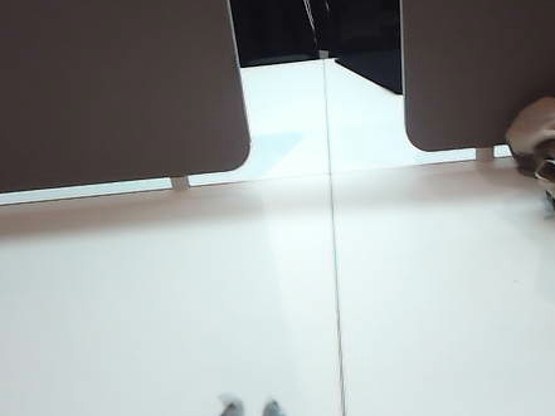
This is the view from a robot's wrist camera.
Please compare point [524, 292] and point [246, 121] and say which is nearer to the camera. Reply in plain English. -> Comparing point [524, 292] with point [246, 121], the nearer to the camera is point [524, 292].
Please give distance of point [246, 121] from point [358, 35]. Give it in inches. Reply in plain English. -> Measured in 3D, the distance from point [246, 121] to point [358, 35] is 95.8 inches.
Can you tell if point [150, 81] is more than 19 inches away from the camera? True or false? -> true
From this vantage point, how far off is point [358, 35]? Give it in inches. Reply in plain English. -> The distance between the lens and point [358, 35] is 117.1 inches.
